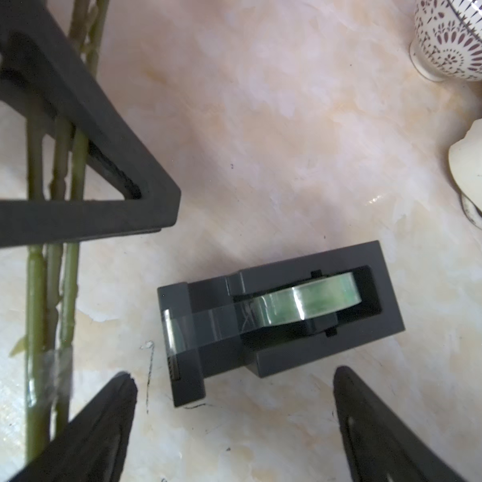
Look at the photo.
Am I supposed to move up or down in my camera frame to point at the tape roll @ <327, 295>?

up

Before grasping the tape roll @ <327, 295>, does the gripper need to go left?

nope

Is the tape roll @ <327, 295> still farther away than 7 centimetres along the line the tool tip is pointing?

nope

